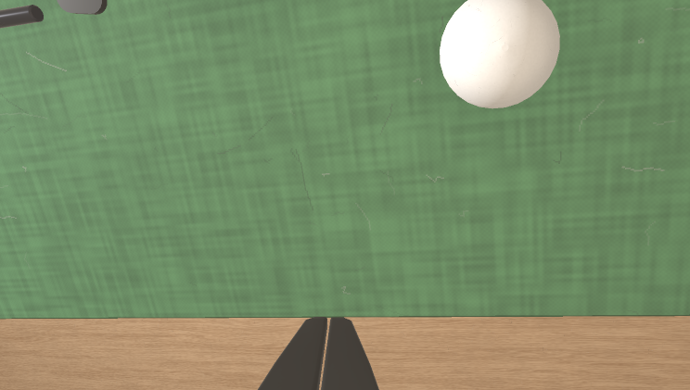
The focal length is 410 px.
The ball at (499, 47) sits 13cm from the camera.
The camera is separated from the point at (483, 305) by 21cm.
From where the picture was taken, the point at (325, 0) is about 18cm away.
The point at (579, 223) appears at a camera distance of 19cm.
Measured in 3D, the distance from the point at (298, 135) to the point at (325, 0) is 6cm.
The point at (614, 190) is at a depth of 18cm.
